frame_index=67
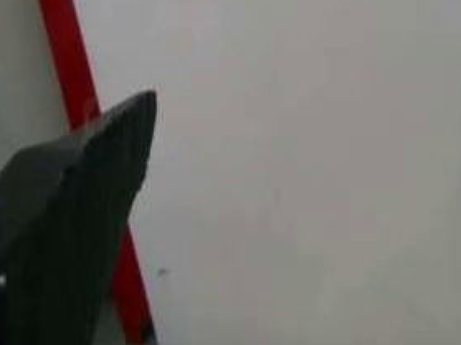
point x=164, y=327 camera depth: 759 millimeters
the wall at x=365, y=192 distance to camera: 592 millimeters
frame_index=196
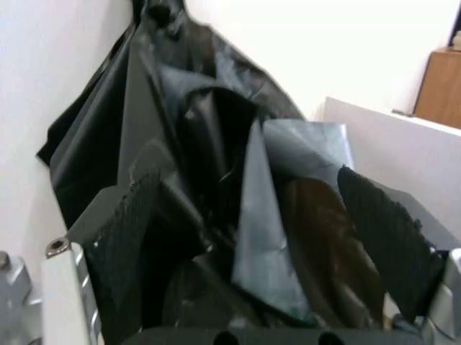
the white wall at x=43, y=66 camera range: 247 millimeters
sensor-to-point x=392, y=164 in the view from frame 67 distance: 569 millimeters
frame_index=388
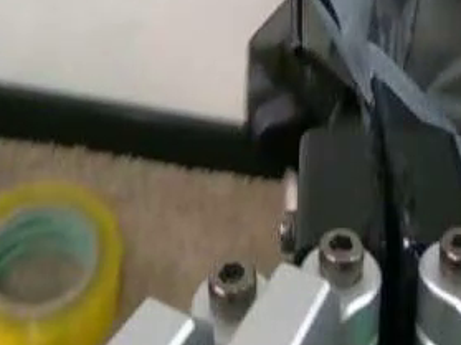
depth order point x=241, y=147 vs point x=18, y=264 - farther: point x=241, y=147
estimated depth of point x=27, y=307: 435 millimeters
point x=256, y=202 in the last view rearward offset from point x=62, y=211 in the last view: 88 millimeters
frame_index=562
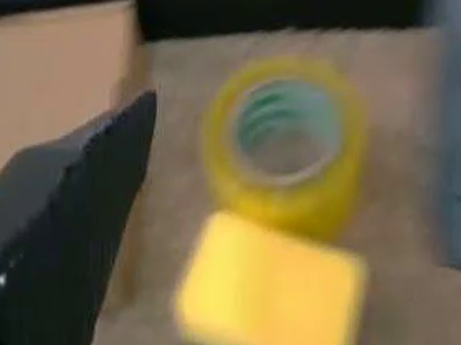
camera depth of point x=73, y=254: 96 millimeters
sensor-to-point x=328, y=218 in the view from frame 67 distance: 619 millimeters
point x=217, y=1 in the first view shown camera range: 582 millimeters
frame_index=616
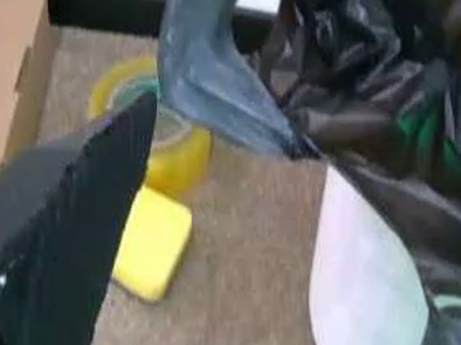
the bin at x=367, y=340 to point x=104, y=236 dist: 317 millimeters
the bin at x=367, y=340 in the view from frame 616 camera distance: 387 millimeters
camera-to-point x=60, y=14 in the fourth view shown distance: 483 millimeters
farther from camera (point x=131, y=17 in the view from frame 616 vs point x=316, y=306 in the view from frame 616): point x=131, y=17 in the view from frame 616
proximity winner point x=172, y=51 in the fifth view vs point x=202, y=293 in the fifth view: point x=172, y=51 in the fifth view
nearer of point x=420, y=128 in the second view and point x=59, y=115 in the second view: point x=59, y=115 in the second view
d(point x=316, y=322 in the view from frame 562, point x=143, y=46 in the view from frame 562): 291 millimeters
